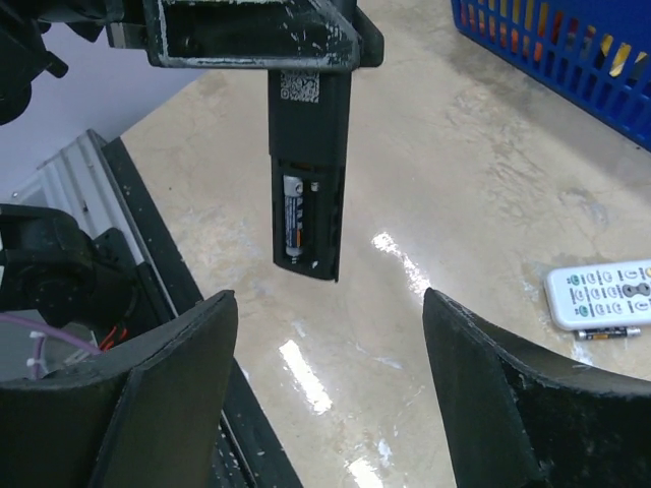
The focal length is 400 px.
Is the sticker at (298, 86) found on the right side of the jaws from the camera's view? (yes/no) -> No
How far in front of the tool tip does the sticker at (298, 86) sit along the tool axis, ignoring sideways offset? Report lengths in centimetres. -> 7.8 centimetres
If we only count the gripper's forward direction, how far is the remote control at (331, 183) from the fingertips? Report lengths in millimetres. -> 58 millimetres
